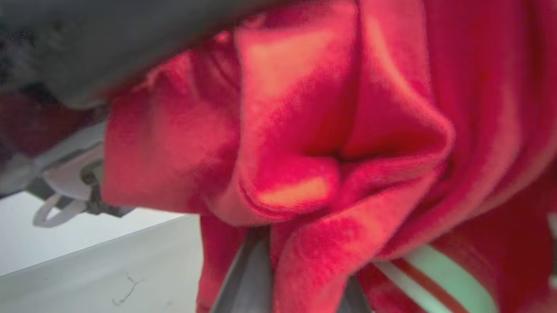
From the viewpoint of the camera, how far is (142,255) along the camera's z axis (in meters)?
0.732

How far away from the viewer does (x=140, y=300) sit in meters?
0.605

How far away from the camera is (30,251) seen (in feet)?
1.754

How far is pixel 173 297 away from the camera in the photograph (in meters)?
0.623

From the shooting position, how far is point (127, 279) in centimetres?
66.0

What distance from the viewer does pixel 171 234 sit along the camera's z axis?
0.813 m

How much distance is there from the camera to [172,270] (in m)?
0.695
